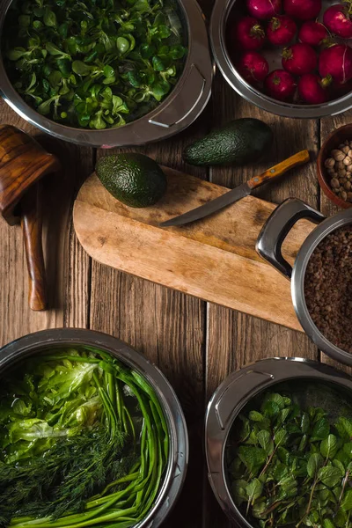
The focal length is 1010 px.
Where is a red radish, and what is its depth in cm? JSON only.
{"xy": [299, 59], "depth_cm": 116.8}
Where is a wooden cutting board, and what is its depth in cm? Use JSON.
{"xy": [191, 246], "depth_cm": 117.2}
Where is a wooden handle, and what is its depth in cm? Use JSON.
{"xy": [34, 248], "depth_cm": 116.6}
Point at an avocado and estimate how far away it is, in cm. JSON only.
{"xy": [231, 144], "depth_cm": 115.1}
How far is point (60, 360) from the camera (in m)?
1.134
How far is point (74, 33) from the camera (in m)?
1.165
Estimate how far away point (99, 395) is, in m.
1.125
